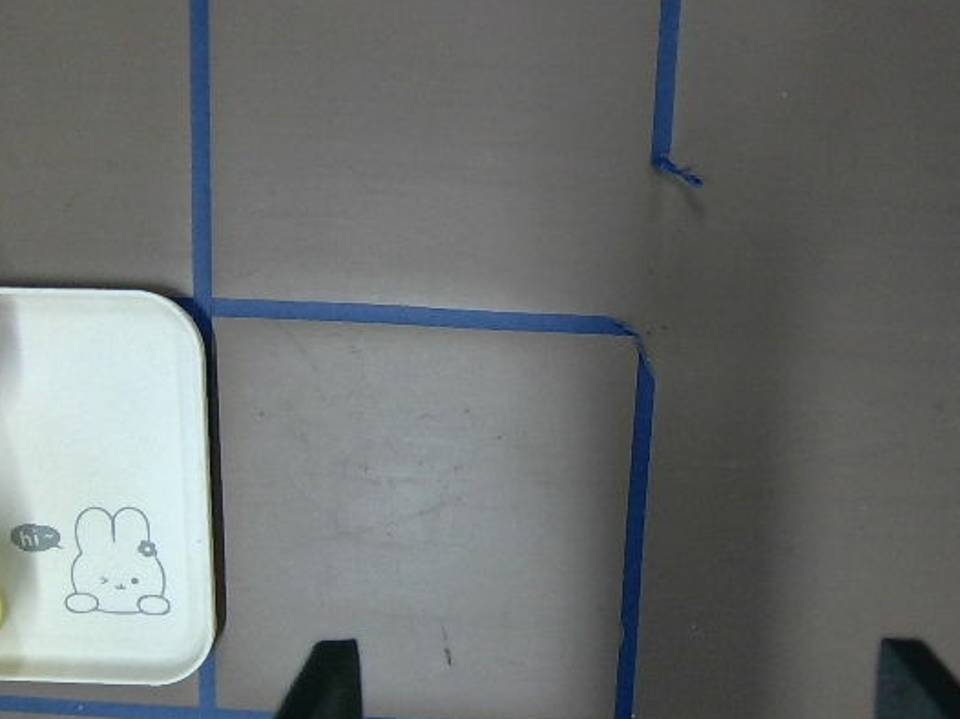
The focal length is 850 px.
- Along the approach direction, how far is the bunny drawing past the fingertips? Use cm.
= 30.4
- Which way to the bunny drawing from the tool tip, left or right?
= left
